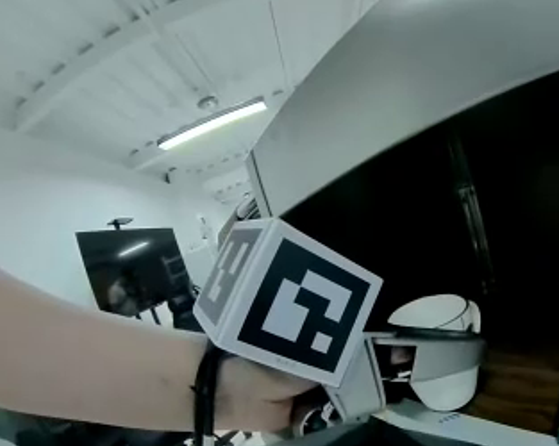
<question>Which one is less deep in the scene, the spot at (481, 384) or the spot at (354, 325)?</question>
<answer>The spot at (354, 325)</answer>
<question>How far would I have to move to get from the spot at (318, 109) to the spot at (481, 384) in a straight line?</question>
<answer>About 29.5 cm</answer>
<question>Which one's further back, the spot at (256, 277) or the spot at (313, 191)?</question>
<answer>The spot at (313, 191)</answer>
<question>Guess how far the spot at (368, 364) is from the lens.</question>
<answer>About 12.5 cm</answer>
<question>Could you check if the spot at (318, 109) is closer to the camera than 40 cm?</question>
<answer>Yes</answer>
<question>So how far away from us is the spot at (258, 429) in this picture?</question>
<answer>About 15.1 cm</answer>
